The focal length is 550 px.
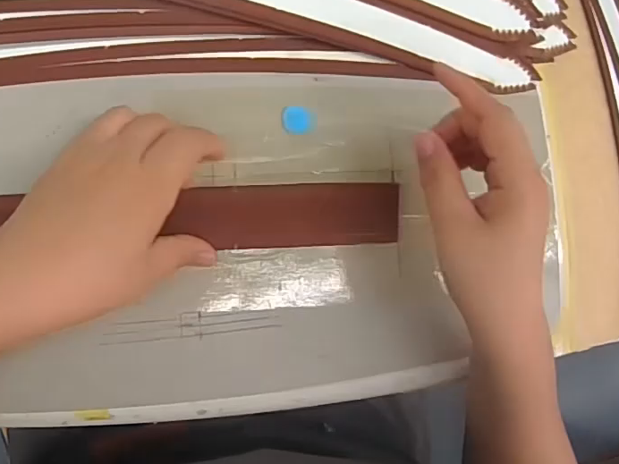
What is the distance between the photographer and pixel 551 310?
0.389 m

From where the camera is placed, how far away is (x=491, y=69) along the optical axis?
1.185ft

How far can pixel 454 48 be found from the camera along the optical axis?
13.55 inches

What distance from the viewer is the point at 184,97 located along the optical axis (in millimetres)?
311

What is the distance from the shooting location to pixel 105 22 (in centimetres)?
27.7

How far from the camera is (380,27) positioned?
32.2cm

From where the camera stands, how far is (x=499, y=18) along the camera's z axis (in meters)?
0.339

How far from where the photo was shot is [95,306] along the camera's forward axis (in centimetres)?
24.0

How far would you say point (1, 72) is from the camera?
0.875 ft
